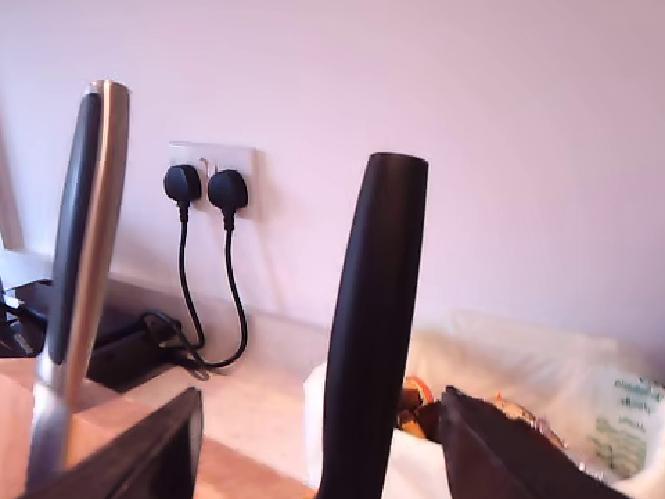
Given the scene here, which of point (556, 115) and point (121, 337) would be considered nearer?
point (556, 115)

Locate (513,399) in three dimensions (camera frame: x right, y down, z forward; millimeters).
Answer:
(147, 123, 515)

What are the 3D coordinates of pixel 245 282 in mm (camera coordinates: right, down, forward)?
(-109, 41, 788)

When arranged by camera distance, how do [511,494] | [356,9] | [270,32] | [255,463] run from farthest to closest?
[270,32] > [356,9] > [255,463] > [511,494]

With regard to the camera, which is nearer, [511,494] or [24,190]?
[511,494]

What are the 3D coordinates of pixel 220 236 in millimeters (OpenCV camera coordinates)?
(-140, -17, 786)

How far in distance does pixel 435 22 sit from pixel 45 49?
23.61 inches

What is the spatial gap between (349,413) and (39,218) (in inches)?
38.94

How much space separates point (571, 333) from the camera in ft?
1.686

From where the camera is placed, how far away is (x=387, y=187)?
164 millimetres

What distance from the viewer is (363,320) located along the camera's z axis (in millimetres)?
160

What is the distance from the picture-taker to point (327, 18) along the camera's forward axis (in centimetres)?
62.4

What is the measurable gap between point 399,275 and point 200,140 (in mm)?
648

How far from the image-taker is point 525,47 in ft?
1.722

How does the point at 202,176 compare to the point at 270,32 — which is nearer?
the point at 270,32

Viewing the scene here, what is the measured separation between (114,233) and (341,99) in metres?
0.419

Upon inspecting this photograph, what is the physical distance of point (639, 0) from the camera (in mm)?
471

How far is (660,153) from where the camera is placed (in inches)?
19.24

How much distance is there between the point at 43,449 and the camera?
0.875 feet

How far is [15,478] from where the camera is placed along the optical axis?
0.285 metres

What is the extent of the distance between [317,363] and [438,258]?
22.2 centimetres

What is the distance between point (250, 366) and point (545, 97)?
493 millimetres

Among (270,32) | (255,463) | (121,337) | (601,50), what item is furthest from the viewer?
(121,337)
